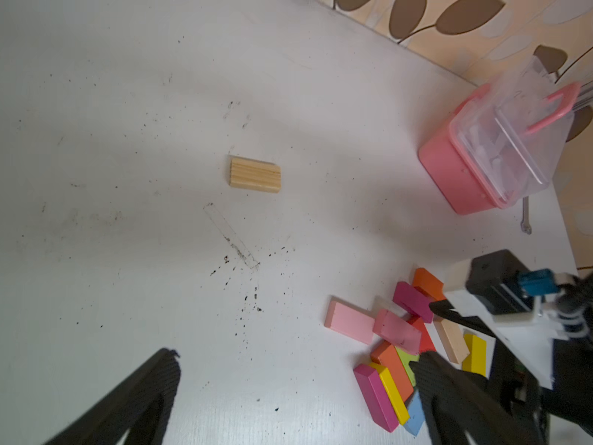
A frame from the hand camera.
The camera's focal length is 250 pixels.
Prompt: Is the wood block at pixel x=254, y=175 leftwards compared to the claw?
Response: yes

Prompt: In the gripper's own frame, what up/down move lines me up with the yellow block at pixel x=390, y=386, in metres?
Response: down 0.194 m

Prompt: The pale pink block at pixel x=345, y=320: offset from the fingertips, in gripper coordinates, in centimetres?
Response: right 5.6 cm; down 14.2 cm; forward 15.0 cm

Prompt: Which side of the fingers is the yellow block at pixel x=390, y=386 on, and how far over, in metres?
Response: right 0.103 m

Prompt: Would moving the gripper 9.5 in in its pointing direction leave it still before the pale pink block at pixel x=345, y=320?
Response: no

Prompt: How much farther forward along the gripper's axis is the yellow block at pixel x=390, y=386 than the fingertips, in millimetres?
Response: 108 mm

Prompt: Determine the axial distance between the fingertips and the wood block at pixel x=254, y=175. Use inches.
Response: 8.7 in

